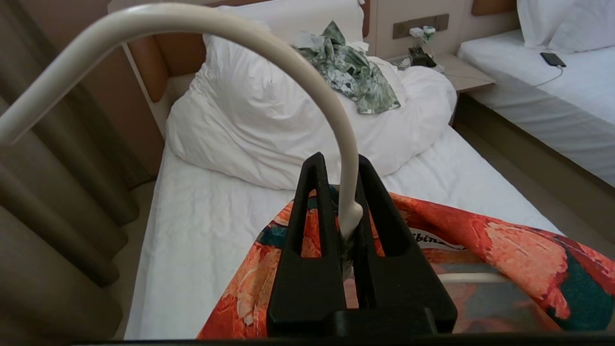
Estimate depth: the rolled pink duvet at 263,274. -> no rolled pink duvet visible
